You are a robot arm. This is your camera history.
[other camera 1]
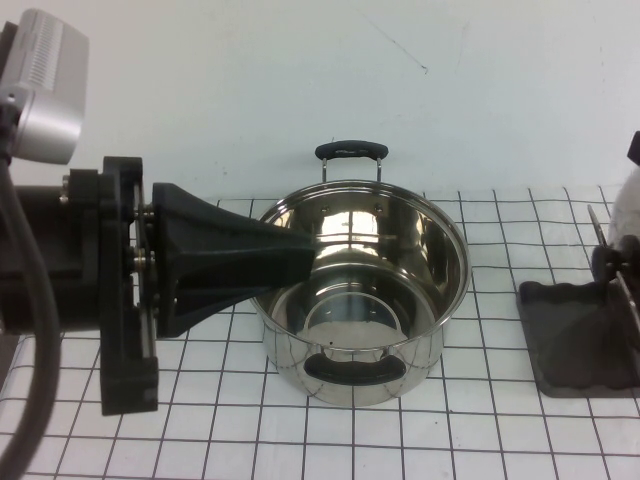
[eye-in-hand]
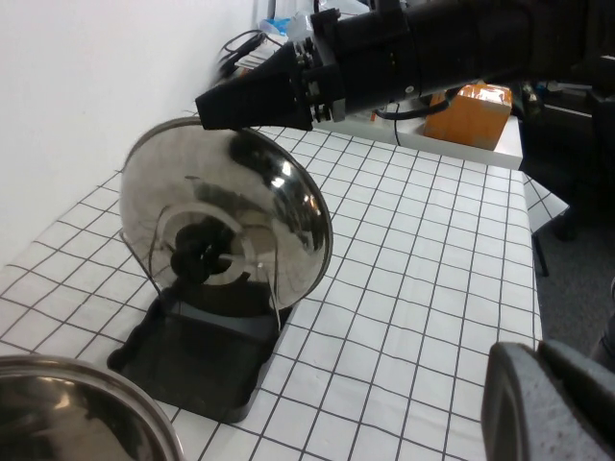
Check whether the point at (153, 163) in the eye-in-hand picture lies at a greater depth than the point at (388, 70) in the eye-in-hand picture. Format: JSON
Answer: {"estimate": true}
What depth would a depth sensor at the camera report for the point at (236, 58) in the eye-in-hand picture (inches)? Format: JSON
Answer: {"estimate_in": 43.1}
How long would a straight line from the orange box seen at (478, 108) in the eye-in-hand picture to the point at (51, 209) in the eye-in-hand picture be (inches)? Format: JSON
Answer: {"estimate_in": 26.7}
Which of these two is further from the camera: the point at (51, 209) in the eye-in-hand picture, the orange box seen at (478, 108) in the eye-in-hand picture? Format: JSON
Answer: {"estimate": "orange box seen at (478, 108) in the eye-in-hand picture"}
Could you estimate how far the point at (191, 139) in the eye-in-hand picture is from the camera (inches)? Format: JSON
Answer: {"estimate_in": 17.0}
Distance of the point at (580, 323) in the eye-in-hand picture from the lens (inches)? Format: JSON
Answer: {"estimate_in": 68.2}
